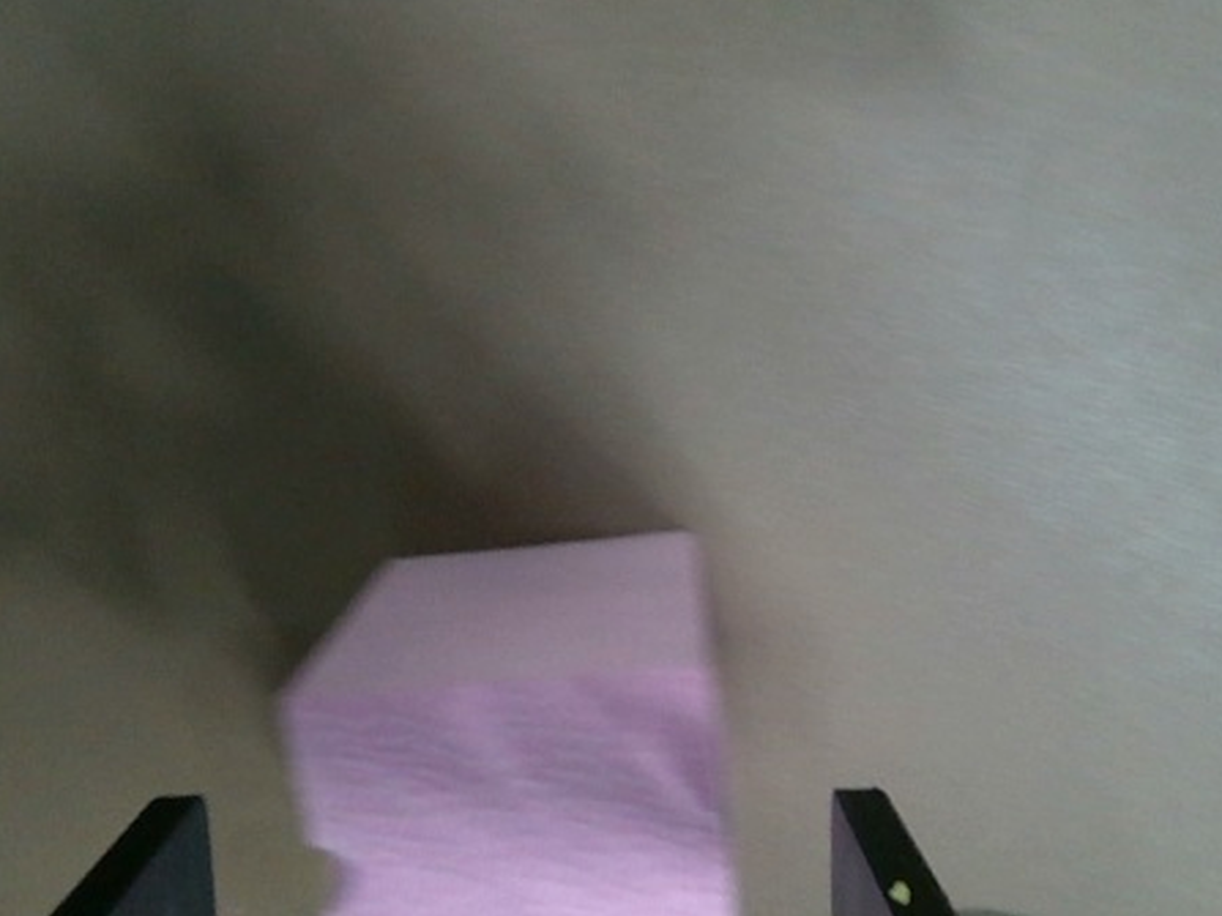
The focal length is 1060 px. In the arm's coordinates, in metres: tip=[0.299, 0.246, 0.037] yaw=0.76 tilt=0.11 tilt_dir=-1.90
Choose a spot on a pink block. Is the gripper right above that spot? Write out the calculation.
Pink block: at (507, 720)
Where the gripper would land: (524, 807)
Error right in the image ≈ 0.001 m
Error up in the image ≈ 0.024 m
Image right, in the arm's axes = (cos(yaw), sin(yaw)) = (cos(0.76), sin(0.76)) = (0.725, 0.689)
Image up, in the arm's axes = (-sin(yaw), cos(yaw)) = (-0.689, 0.725)
Move = error right * image right + error up * image up = 0.001 * (0.725, 0.689) + 0.024 * (-0.689, 0.725) = (-0.016, 0.018) m
Target = tip + move = (0.299, 0.246) + (-0.016, 0.018) = (0.283, 0.264) m
Length of the move = sqrt((-0.016)^2 + 0.018^2) = 0.024 m
Lined up (within 0.02 m)? 0.024 >= 0.02, so no
